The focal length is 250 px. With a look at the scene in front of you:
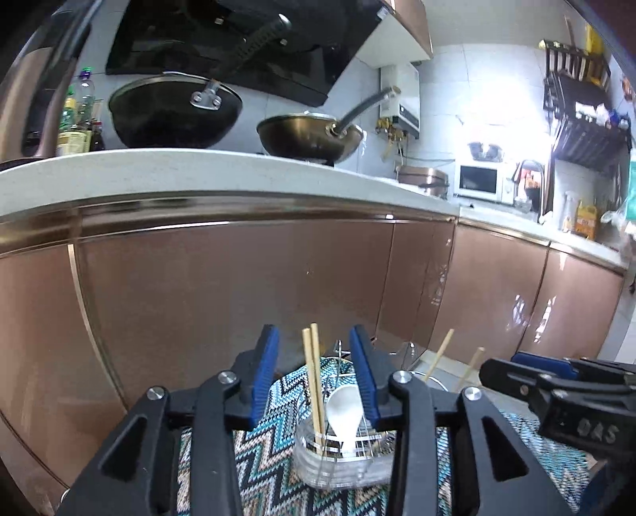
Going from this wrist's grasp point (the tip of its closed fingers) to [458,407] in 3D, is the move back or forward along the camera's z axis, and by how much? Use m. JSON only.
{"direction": "back", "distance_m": 0.065}

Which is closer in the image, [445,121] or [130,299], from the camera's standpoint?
[130,299]

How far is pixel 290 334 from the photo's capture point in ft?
1.269

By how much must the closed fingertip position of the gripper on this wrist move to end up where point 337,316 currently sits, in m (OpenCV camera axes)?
(0.045, 0.061, 0.333)

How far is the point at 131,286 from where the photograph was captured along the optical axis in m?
0.203

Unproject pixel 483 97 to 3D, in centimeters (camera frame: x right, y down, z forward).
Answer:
(111.6, -112.8, 102.1)

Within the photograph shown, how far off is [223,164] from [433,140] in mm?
1629

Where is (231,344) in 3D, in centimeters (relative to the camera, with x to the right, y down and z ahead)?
(-11.3, 10.7, 31.1)

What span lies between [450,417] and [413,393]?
19 mm

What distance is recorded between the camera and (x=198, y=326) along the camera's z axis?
27.0cm

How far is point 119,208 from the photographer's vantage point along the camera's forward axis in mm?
175

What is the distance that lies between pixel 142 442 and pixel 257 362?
0.183 ft

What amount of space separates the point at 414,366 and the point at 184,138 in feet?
4.041

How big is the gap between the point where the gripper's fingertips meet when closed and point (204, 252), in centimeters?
18.2

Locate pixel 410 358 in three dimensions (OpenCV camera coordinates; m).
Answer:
(0.414, 0.392, 0.940)

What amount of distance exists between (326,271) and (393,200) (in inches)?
8.82

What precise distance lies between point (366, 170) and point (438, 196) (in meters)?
0.453

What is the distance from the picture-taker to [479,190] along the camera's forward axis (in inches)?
47.40

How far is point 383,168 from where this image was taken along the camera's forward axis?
4.548 ft

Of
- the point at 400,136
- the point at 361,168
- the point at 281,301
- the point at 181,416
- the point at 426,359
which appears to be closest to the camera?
the point at 181,416

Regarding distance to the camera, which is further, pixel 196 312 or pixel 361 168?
pixel 361 168

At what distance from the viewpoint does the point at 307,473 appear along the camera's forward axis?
18.6 cm

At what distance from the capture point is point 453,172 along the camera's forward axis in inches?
51.78

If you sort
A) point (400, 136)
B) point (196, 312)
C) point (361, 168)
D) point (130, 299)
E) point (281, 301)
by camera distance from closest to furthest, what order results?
point (130, 299) < point (196, 312) < point (281, 301) < point (361, 168) < point (400, 136)

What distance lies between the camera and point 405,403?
0.227 feet

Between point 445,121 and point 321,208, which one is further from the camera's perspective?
point 445,121

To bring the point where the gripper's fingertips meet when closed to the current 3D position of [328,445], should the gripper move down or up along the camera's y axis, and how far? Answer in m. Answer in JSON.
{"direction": "down", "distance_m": 0.120}
